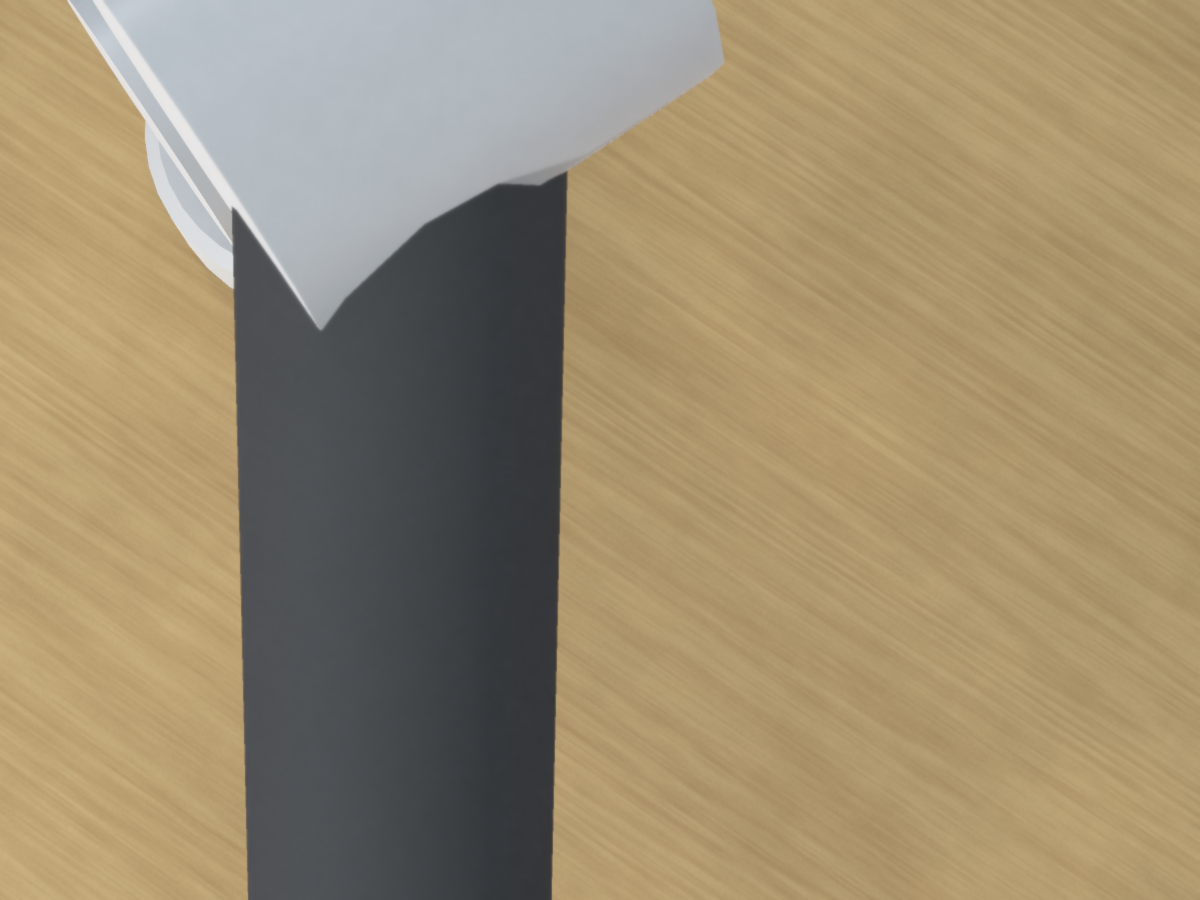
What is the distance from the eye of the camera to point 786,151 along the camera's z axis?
687 mm

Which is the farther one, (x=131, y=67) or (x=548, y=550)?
(x=131, y=67)

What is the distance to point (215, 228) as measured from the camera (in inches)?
25.49

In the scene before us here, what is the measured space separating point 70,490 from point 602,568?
0.149m

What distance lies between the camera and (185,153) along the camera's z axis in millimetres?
552

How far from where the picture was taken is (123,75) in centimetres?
54.9

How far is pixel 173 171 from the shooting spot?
2.133ft

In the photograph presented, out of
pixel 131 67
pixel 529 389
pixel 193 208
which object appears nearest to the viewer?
pixel 529 389

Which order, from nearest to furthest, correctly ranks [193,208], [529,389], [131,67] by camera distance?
[529,389] → [131,67] → [193,208]

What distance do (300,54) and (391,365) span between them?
0.177 feet

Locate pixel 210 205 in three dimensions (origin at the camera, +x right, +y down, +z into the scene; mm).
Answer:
(-90, -57, 562)

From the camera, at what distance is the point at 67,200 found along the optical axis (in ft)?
2.248

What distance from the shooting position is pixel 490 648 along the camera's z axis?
1.329 ft

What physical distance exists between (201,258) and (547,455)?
284 mm

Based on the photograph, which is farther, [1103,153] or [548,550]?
[1103,153]

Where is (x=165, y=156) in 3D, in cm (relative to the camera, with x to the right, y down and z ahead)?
(-11.7, -7.9, 65.1)

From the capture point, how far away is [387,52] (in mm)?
359

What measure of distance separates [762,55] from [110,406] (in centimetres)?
20.9

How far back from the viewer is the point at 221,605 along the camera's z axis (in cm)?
66.5

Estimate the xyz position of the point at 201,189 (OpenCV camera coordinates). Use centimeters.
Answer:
(-9.2, -6.0, 55.9)

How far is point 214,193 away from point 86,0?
53 millimetres

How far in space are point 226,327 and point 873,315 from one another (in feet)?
0.595

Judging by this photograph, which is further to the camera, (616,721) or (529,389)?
(616,721)
